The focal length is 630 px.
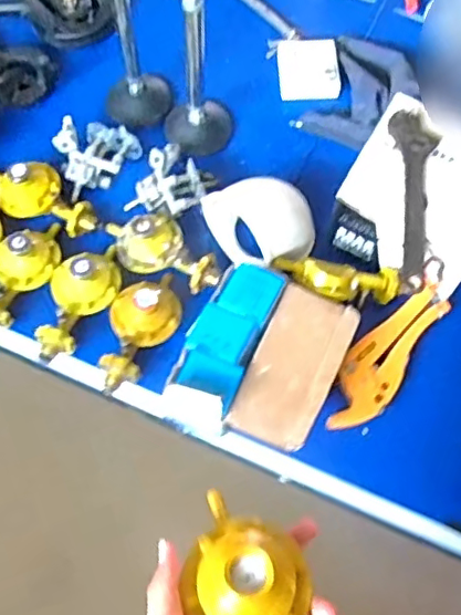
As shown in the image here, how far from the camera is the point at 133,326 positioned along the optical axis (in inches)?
30.40

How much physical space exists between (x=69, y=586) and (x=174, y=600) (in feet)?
5.759

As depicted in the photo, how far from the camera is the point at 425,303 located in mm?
797

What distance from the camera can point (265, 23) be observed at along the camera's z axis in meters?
1.051

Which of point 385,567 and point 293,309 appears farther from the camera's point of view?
point 385,567

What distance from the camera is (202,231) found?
849 mm

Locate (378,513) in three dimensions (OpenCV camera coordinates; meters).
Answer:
(0.173, 0.241, 0.722)

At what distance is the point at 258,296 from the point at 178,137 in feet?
1.057

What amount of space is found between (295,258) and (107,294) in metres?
0.242

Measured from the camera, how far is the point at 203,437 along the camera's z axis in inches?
29.33

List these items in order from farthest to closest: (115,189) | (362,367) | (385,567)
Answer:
(385,567), (115,189), (362,367)

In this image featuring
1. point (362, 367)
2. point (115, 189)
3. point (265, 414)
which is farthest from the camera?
point (115, 189)

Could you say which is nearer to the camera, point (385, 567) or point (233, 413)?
point (233, 413)

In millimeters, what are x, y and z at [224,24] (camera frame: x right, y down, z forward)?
(-8, -451, 1044)

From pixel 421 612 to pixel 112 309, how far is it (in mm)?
1043

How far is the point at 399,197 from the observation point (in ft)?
2.510

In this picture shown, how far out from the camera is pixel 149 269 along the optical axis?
811 mm

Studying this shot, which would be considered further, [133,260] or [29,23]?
[29,23]

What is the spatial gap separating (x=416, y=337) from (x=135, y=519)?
1544 millimetres

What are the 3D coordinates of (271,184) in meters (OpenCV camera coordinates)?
(0.051, -0.152, 0.796)

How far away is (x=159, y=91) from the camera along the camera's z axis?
97.5 centimetres

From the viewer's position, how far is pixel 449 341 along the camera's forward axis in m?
0.797

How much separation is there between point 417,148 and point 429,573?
986 millimetres
